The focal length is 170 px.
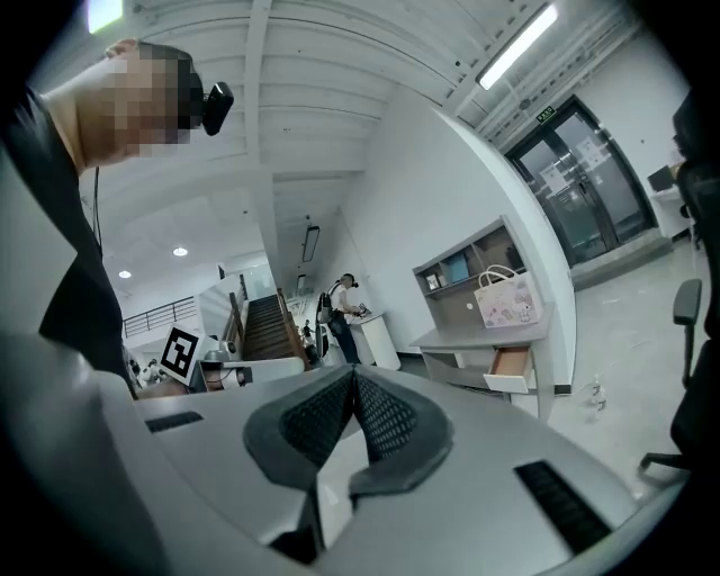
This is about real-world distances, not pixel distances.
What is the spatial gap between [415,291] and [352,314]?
97.8 centimetres

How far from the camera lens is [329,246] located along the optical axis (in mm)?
3776

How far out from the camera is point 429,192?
1.293m

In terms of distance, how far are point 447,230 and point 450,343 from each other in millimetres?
876

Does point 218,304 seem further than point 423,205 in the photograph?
Yes

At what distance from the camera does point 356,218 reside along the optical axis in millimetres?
2457

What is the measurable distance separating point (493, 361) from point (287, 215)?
9.747 ft

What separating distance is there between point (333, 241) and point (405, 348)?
247.0cm

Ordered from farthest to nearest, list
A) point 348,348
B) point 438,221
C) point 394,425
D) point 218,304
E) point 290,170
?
1. point 218,304
2. point 348,348
3. point 290,170
4. point 438,221
5. point 394,425

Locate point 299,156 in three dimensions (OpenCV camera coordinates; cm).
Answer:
(-63.8, -136.0, 152.2)

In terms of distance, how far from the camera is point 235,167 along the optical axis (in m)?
1.158

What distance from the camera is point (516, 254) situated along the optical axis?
2.549 feet

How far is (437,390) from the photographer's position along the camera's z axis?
7.1 centimetres

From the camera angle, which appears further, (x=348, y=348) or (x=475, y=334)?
(x=348, y=348)

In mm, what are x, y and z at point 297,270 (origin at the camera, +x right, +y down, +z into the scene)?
(-1739, -365, 4616)

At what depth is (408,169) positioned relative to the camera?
138.5 cm

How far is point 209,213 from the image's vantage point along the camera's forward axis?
1.989m

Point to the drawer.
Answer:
(512, 366)
